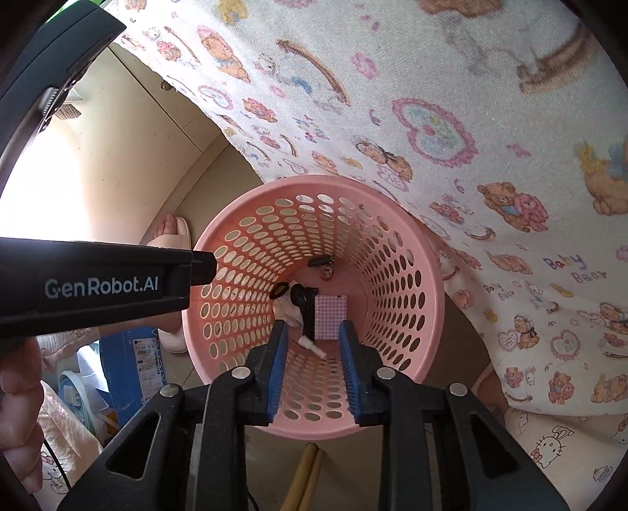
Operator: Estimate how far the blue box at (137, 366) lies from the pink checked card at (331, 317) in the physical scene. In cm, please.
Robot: 39.0 cm
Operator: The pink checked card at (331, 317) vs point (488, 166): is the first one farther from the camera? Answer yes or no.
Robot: yes
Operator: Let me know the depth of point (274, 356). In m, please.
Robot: 0.090 m
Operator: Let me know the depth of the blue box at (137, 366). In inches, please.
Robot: 13.7 in
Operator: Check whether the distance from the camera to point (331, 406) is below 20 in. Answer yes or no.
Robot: yes
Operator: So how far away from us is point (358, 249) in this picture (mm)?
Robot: 329 mm
